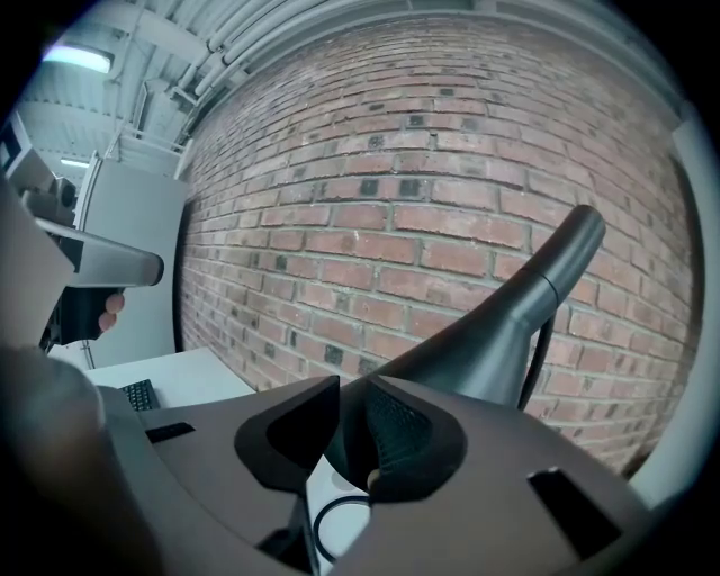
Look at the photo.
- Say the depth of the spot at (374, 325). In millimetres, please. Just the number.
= 307
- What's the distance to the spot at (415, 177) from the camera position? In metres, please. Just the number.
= 0.273
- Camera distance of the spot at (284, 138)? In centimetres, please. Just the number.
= 39.0
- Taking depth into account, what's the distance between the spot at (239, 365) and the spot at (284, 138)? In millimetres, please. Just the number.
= 735
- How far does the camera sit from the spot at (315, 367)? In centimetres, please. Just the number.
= 35.4
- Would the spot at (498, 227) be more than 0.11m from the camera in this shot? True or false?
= true
